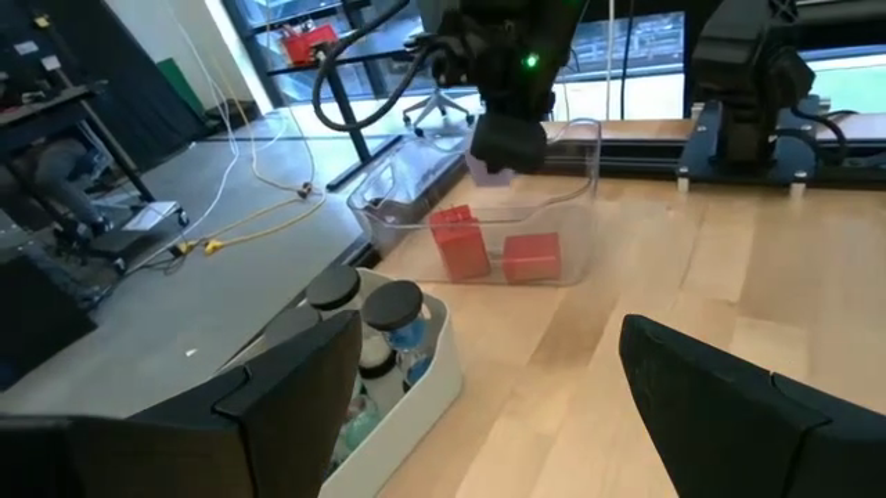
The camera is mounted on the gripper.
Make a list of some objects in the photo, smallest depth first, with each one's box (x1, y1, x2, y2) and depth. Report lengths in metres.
- white plastic bin: [220, 268, 462, 498], 0.325 m
- jar with black lid: [363, 281, 433, 391], 0.328 m
- red block: [503, 232, 562, 284], 0.439 m
- red block: [429, 206, 491, 281], 0.456 m
- clear plastic container: [347, 119, 601, 285], 0.624 m
- black desk: [267, 22, 419, 192], 2.251 m
- black desk: [0, 86, 156, 228], 2.498 m
- yellow extension cord: [179, 54, 327, 256], 2.748 m

